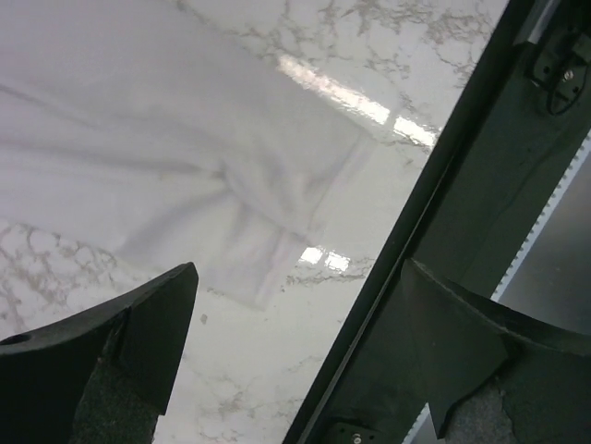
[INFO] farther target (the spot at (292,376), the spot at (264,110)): the spot at (292,376)
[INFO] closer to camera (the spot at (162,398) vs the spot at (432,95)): the spot at (162,398)
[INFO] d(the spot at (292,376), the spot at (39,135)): 13 in
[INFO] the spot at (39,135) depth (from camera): 11 in
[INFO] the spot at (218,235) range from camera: 13 in
